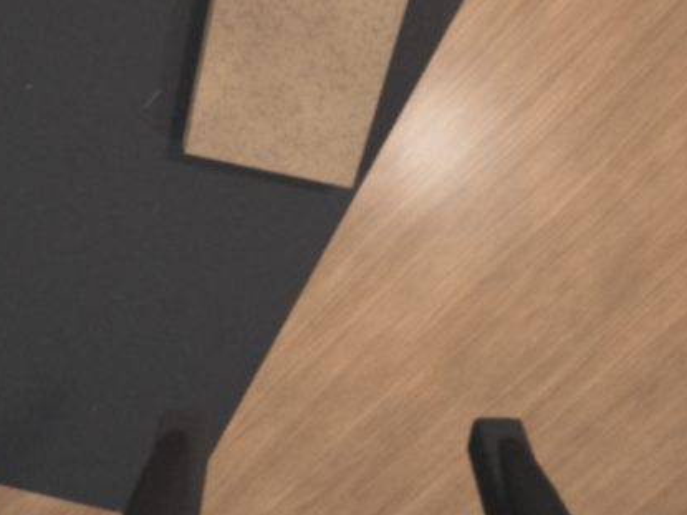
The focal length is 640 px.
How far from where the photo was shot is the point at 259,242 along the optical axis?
1.334ft

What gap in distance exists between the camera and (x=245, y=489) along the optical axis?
0.480 m

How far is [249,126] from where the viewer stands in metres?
0.347

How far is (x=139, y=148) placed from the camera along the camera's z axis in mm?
365

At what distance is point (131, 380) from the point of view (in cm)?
41.8

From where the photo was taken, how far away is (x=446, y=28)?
0.388m

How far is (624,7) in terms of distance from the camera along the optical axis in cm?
41.5

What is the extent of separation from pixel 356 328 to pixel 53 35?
264mm

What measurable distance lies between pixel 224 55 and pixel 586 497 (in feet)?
1.630

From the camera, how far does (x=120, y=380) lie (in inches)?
16.38

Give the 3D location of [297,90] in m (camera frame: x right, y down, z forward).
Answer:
(-0.026, -0.091, 0.347)

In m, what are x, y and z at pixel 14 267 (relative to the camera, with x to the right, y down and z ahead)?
(-0.199, 0.006, 0.370)
